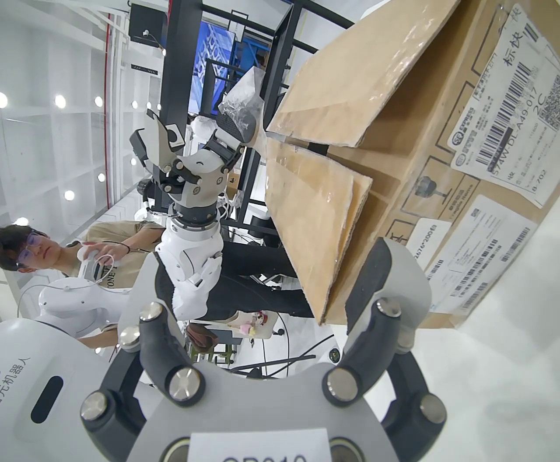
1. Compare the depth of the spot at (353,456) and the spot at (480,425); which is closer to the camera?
the spot at (353,456)
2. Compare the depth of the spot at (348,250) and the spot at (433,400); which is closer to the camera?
the spot at (433,400)
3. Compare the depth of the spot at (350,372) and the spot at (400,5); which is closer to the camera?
the spot at (350,372)
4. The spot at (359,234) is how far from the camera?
0.146 m
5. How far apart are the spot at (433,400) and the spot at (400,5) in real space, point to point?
0.209 m
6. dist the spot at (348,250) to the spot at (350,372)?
0.103 m
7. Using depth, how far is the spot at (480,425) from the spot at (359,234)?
0.213 m
